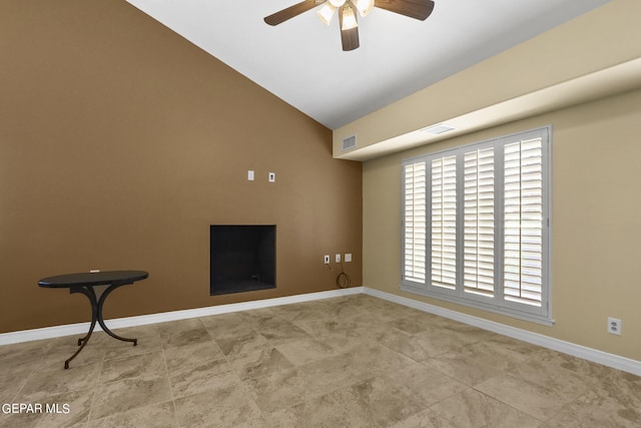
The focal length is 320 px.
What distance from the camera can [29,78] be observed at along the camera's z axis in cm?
298

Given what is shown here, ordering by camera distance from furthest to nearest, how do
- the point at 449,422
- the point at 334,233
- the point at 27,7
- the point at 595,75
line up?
the point at 334,233, the point at 27,7, the point at 595,75, the point at 449,422

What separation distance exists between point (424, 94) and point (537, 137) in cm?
114

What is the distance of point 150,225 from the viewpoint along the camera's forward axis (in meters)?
3.49

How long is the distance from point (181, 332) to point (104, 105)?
2.45 meters

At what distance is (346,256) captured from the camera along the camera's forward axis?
498 centimetres

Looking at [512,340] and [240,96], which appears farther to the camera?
[240,96]

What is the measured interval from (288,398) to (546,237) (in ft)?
8.44

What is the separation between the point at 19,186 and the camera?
2.92 meters

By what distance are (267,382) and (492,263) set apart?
2470 millimetres

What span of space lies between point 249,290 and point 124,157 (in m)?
2.11

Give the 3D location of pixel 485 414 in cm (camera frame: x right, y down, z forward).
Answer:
(96, 116, 185)

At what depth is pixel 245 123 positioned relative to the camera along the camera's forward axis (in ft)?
13.5

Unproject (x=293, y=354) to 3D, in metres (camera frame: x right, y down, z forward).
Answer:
(-0.22, 1.18, 2.68)

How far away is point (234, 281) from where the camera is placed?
4629 mm

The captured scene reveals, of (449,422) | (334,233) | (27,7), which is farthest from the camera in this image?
(334,233)

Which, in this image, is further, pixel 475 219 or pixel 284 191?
pixel 284 191

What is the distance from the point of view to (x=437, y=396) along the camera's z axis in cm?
203

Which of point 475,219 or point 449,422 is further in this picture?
point 475,219

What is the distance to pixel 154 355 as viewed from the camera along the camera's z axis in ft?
8.72

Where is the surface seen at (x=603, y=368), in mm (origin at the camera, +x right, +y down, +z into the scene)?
(2164, 1180, 2438)

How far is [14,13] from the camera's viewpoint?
2.93 meters

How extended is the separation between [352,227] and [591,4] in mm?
3585
